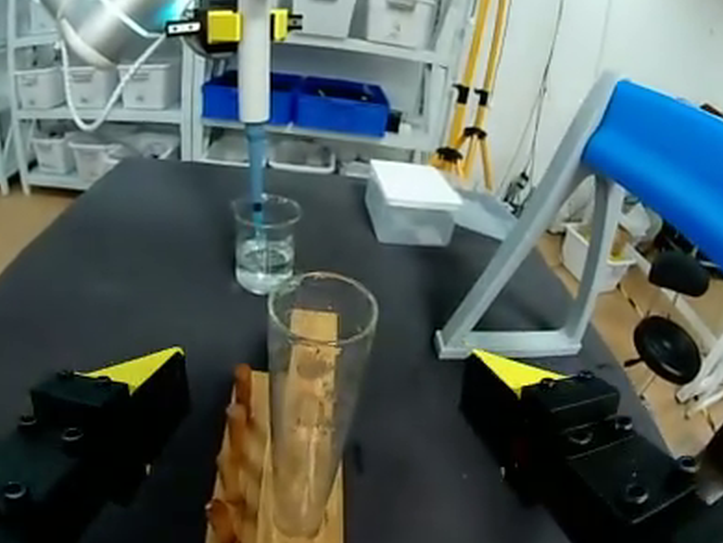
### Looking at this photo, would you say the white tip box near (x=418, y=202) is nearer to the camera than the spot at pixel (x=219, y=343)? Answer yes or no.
no

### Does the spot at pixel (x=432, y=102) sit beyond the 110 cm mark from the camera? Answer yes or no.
yes

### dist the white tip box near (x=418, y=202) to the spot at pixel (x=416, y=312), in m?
I'd say 0.145 m.

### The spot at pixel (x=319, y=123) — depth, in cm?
The depth is 161.1 cm.

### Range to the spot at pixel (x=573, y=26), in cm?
It's 190.9 cm away.

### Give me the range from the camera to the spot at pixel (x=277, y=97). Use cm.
Roughly 152.2 cm.

